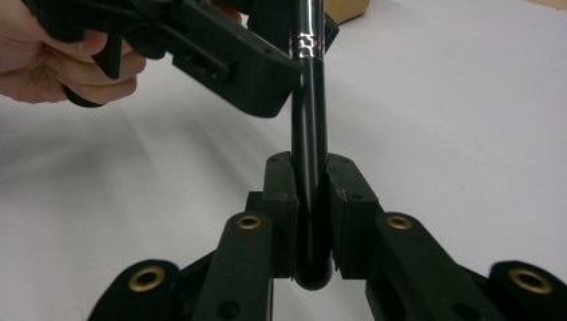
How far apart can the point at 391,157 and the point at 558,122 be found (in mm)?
118

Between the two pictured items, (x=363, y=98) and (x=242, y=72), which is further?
(x=363, y=98)

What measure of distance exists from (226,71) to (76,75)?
0.351 feet

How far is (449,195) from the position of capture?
163 mm

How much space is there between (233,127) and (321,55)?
12.7 cm

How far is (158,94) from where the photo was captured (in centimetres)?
25.4

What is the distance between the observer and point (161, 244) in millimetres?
158

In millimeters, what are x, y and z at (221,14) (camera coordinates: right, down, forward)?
(-22, -51, 102)

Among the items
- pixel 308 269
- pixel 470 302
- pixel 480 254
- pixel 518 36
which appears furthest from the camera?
pixel 518 36

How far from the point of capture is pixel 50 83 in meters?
0.174

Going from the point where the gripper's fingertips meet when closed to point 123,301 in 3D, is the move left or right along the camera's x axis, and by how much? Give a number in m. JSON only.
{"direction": "left", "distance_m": 0.037}

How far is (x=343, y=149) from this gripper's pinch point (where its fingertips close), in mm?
88

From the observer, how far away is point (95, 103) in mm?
177

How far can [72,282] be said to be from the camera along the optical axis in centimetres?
14.7

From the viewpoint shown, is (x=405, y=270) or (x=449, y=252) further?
(x=449, y=252)

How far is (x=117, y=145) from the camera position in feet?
0.701

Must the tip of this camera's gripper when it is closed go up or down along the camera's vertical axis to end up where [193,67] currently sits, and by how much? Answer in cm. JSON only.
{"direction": "up", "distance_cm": 4.0}

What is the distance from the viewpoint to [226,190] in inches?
7.03

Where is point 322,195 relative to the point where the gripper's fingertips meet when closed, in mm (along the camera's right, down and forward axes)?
(3, 4, -25)

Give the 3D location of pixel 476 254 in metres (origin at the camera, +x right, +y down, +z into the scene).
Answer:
(0.094, 0.046, 0.140)

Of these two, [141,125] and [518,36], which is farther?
[518,36]

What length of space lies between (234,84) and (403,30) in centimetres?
26.4

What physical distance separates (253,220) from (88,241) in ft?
0.462

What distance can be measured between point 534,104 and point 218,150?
227mm

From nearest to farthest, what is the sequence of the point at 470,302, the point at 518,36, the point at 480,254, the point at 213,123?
1. the point at 470,302
2. the point at 480,254
3. the point at 213,123
4. the point at 518,36

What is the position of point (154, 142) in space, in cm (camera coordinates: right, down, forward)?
(-9.4, -1.3, 21.3)

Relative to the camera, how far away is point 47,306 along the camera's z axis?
0.140 metres
